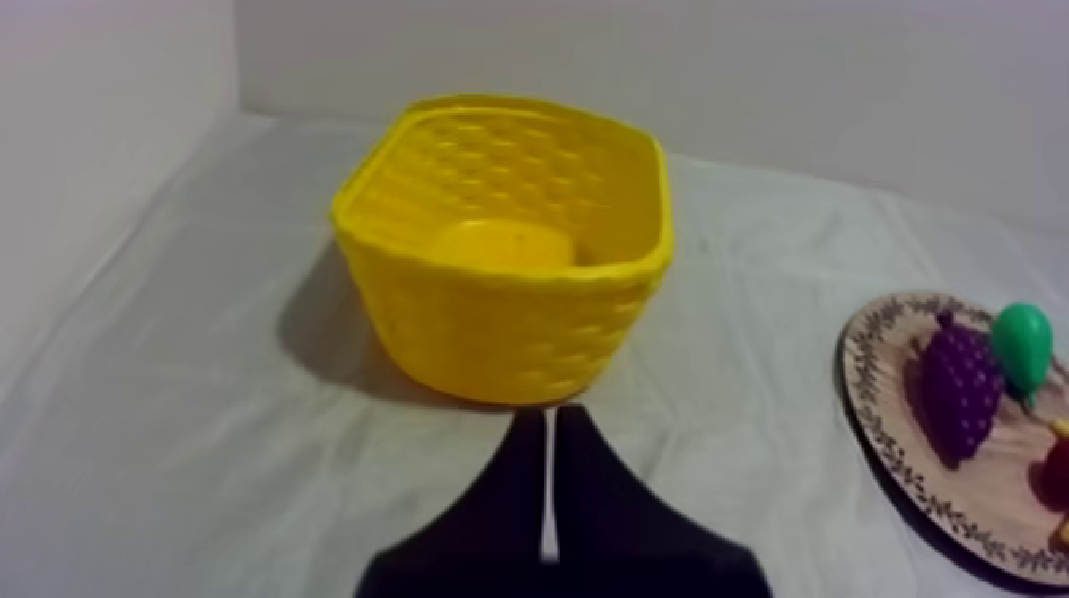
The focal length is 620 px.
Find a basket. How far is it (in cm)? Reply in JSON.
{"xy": [503, 218], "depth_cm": 52.5}
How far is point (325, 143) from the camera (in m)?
0.628
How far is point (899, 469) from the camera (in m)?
0.344
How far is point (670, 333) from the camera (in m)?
0.446
